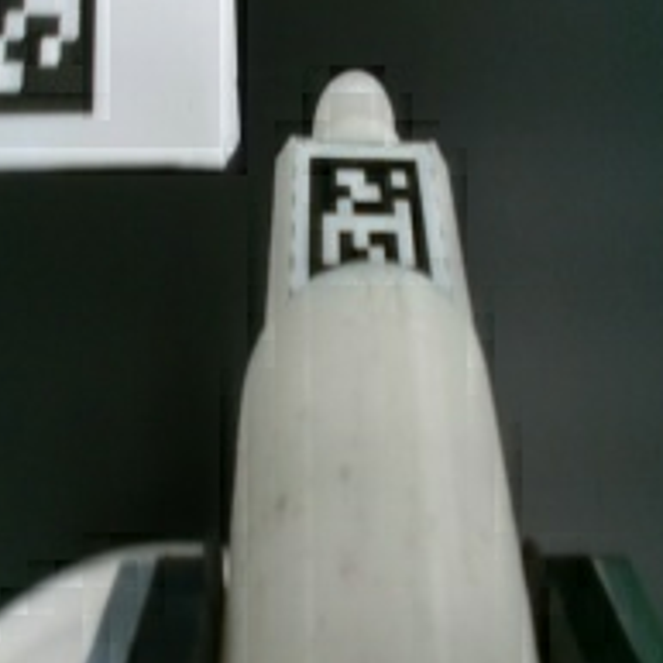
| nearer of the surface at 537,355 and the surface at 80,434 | The surface at 80,434 |
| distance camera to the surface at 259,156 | 19.5 cm |
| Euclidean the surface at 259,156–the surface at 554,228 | 11.4 cm |
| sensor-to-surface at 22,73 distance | 18.5 cm |
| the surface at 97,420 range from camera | 17.0 cm |
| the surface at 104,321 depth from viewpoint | 17.6 cm |
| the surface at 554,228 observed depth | 21.0 cm |
